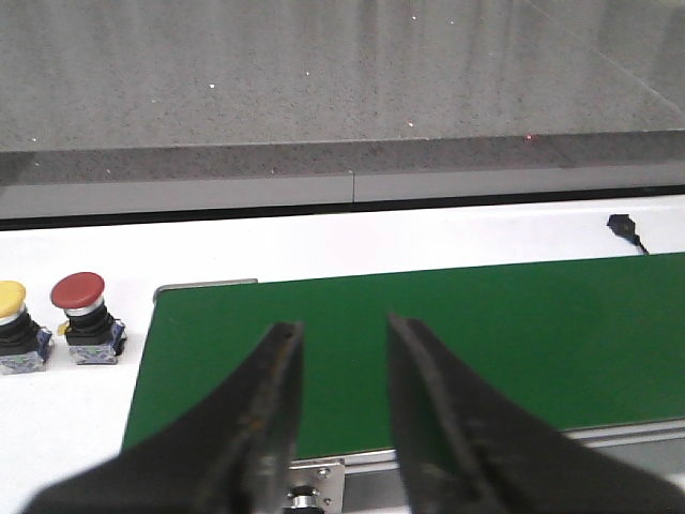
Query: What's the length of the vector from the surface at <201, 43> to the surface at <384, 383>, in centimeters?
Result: Close to 61.9 cm.
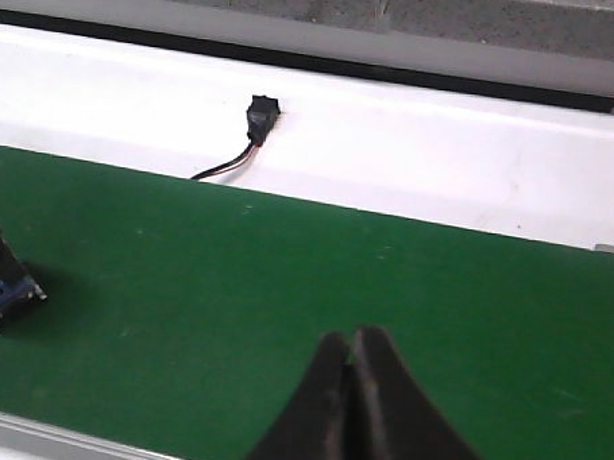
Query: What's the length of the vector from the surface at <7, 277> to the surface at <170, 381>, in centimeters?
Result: Close to 8.9 cm.
